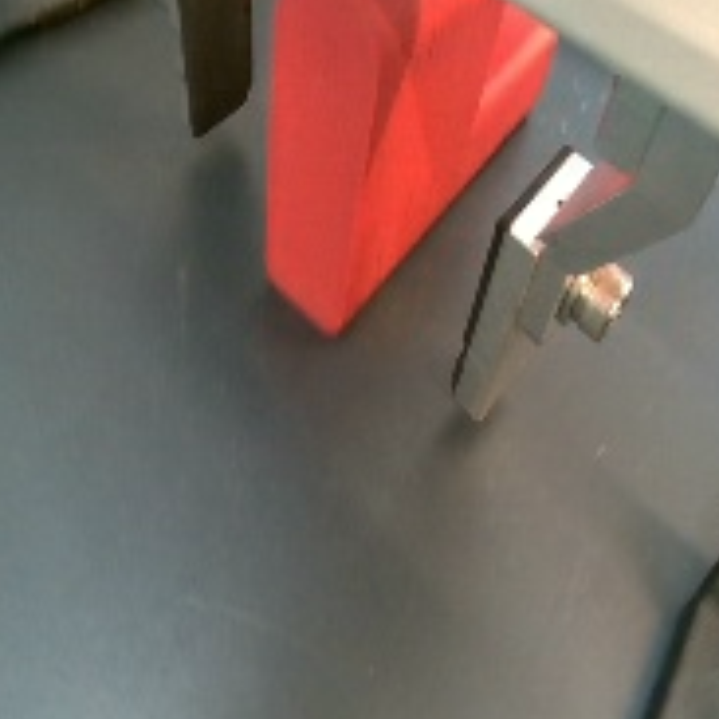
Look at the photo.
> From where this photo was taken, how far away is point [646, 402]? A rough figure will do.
Somewhere near 0.15 metres.
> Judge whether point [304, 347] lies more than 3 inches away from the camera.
yep
